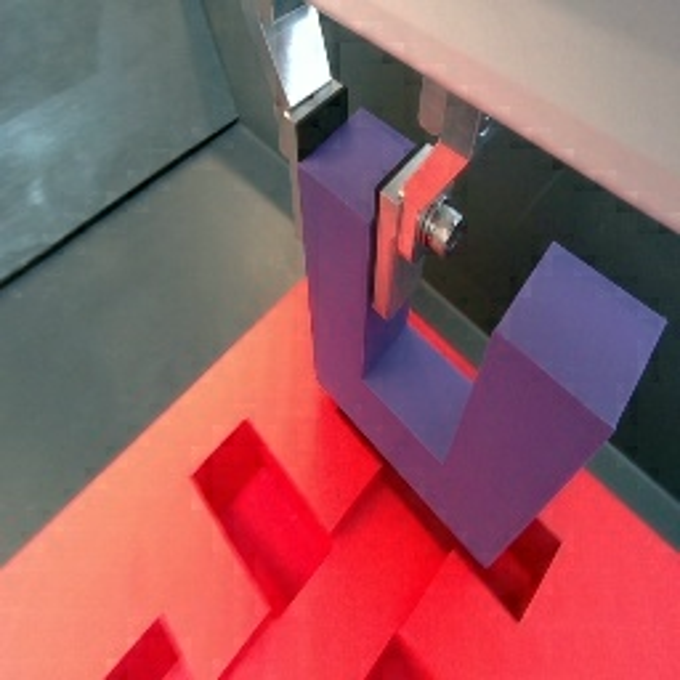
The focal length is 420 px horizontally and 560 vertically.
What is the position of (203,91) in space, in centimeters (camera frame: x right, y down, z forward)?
(-12.8, -18.5, 40.9)

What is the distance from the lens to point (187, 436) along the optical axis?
208 mm

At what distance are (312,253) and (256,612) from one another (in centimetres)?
11.2

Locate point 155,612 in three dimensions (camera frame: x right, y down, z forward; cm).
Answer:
(-7.4, 8.5, 17.1)

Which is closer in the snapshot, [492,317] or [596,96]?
[596,96]

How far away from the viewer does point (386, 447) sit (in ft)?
0.607

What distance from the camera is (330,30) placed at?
304 millimetres

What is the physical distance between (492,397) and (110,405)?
0.845ft

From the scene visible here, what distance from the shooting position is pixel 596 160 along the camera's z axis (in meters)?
0.064

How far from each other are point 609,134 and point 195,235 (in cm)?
33.6

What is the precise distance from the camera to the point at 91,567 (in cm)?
18.1

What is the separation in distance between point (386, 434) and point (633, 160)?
0.131m

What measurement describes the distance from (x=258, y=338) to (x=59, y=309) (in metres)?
0.196

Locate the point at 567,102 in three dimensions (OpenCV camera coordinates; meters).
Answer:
(0.036, -0.028, 0.063)

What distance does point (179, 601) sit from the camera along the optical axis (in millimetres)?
173

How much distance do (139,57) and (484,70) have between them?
41.0 centimetres

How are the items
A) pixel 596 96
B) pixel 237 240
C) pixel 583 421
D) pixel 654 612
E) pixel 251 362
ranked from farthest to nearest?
pixel 237 240, pixel 251 362, pixel 654 612, pixel 583 421, pixel 596 96

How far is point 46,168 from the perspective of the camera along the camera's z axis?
0.351 metres

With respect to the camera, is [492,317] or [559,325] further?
[492,317]

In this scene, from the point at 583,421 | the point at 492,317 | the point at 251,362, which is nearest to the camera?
the point at 583,421

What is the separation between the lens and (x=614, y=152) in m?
0.062

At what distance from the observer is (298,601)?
178 mm
